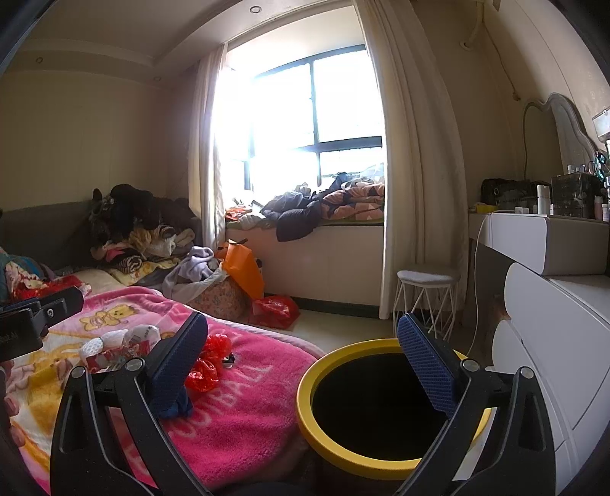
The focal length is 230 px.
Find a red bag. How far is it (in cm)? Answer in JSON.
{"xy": [276, 312], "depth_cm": 154.8}
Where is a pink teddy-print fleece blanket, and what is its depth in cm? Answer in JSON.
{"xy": [240, 424], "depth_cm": 23.3}
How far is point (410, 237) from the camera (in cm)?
124.5
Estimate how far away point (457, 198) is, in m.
1.100
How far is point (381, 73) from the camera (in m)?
1.075
